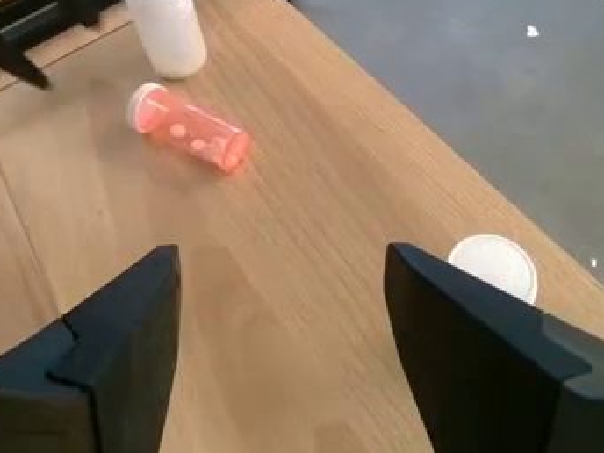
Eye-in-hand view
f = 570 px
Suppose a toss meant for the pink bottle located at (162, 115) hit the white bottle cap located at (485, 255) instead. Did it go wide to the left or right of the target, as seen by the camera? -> Right.
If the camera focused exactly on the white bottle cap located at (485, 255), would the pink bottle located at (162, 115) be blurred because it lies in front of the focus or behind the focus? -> Behind the focus.
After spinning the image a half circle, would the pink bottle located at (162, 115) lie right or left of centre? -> Right.
